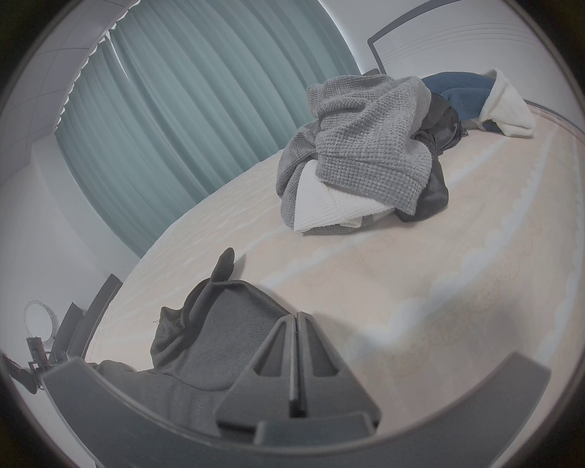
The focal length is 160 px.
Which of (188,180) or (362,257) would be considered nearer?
(362,257)

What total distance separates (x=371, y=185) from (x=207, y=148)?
1.37m

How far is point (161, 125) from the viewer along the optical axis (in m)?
0.89

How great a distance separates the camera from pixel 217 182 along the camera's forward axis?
1.24 metres

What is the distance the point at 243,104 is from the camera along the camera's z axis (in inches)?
36.06

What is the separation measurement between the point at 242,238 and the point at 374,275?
0.639 feet

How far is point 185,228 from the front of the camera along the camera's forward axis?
0.59 m

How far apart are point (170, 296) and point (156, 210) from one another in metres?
1.70

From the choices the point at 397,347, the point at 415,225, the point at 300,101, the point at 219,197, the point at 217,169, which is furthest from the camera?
the point at 217,169

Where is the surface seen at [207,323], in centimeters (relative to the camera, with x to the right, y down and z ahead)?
(-7.9, 8.4, 12.6)

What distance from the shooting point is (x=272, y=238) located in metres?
0.20

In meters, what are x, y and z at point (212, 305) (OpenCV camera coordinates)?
(-0.081, 0.072, 0.142)

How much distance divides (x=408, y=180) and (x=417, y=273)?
0.194ft

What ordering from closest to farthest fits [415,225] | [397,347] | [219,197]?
1. [397,347]
2. [415,225]
3. [219,197]

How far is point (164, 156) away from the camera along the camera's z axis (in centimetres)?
104.8

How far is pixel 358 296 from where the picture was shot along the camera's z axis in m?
0.09

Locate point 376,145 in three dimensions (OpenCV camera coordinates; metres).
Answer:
(0.053, -0.056, 0.085)

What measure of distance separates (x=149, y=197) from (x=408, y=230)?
1.96 m

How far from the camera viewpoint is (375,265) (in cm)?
10.4

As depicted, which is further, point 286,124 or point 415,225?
point 286,124

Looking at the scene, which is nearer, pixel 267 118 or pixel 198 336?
pixel 198 336

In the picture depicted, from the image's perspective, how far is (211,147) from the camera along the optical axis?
42.08 inches

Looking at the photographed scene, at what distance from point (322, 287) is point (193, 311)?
4.98 inches
